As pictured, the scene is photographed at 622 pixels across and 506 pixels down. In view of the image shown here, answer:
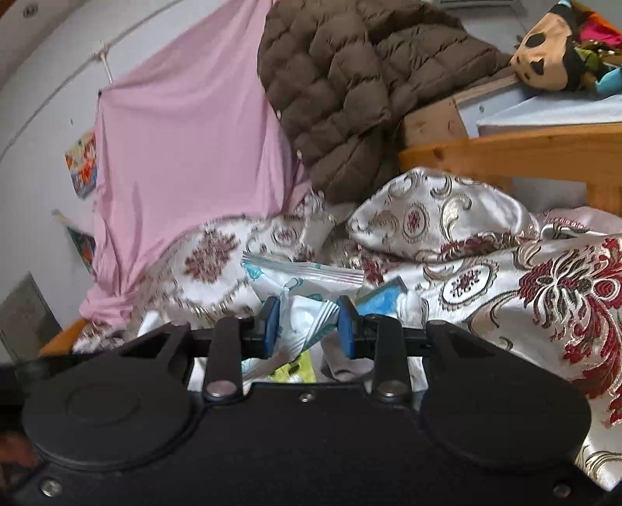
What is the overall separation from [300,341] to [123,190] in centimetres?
121.9

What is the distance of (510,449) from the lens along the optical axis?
36mm

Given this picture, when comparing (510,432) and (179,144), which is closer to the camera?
(510,432)

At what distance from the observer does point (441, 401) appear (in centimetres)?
5.3

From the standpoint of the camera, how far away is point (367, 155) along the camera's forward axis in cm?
57.6

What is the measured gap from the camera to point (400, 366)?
7.0cm

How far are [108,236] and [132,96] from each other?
0.65 metres

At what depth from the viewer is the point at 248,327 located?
105mm

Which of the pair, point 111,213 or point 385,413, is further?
point 111,213

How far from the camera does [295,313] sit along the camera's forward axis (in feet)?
0.48

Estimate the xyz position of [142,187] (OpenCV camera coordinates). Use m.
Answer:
(-0.707, -0.289, 1.012)

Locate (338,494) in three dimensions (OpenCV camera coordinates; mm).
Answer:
(3, 37, 35)

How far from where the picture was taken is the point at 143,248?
1014 millimetres

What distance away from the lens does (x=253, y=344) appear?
0.10 m

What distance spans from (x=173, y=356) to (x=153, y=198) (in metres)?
1.16

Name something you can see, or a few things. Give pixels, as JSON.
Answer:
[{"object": "crinkled white-and-teal packet", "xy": [307, 288]}]

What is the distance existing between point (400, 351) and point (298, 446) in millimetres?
44

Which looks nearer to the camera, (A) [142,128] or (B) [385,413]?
(B) [385,413]
